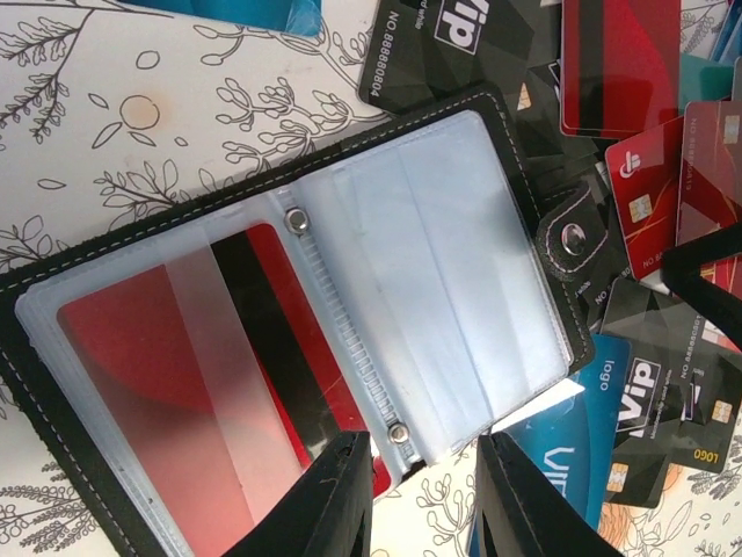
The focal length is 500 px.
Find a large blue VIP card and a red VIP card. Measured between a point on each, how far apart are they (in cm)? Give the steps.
Large blue VIP card: pixel (564, 435), depth: about 18.4 cm
Red VIP card: pixel (645, 156), depth: about 19.0 cm
Difference in the image plane: about 10.9 cm
Depth difference = 19.0 - 18.4 = 0.6 cm
Straight-line distance = sqrt(difference in the image plane^2 + depth difference^2) = sqrt(10.9^2 + 0.6^2) = 10.9 cm
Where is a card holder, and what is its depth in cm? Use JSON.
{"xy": [327, 302], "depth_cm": 14.1}
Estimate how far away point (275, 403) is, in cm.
13.4
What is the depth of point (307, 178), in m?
0.137
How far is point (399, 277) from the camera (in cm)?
15.0
